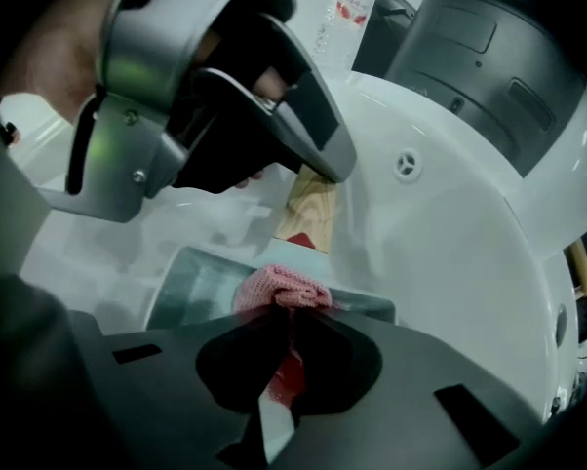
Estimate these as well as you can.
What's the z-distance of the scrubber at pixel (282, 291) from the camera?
about 0.08 m
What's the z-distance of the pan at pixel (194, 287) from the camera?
about 0.10 m
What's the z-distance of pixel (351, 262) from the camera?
about 0.14 m
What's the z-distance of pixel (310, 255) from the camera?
about 0.09 m
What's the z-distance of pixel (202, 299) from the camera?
about 0.10 m
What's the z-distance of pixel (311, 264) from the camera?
about 0.09 m
